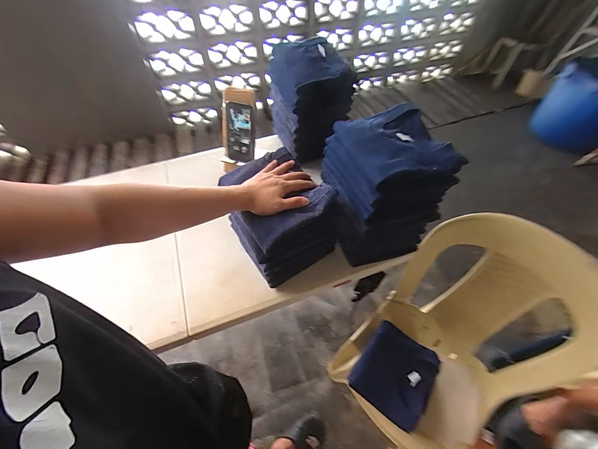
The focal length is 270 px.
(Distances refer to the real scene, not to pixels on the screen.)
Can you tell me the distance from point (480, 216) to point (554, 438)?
1047 millimetres

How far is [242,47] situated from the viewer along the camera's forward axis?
2.35 metres

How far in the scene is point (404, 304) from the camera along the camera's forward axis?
3.175ft

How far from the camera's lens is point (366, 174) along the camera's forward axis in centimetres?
47.7

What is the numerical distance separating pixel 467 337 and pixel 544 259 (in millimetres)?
344

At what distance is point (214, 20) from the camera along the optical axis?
2.08m

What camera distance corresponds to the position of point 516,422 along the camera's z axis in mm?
1071

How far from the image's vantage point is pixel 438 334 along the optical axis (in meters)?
0.90

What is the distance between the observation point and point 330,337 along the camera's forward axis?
135.5 centimetres

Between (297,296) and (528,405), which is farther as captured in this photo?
(528,405)

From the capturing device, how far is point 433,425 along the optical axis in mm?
749

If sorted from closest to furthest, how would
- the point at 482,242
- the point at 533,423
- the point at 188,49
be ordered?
1. the point at 482,242
2. the point at 533,423
3. the point at 188,49

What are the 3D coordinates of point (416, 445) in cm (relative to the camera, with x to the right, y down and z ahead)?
(32.5, 60.9, 73.6)

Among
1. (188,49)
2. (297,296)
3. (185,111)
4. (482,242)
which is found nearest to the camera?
(297,296)

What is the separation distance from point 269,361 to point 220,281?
813mm

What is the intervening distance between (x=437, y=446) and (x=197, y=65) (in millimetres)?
2805

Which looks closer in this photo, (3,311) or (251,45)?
(3,311)

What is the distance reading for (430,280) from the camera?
1561 millimetres

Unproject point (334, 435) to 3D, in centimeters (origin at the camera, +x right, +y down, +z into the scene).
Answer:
(15.0, 89.2, 113.1)

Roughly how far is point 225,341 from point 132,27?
7.792 feet

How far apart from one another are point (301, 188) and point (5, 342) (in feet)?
1.52

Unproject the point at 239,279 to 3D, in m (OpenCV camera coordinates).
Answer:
(-0.154, 0.142, 0.685)

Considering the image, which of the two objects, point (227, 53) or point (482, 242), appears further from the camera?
point (227, 53)
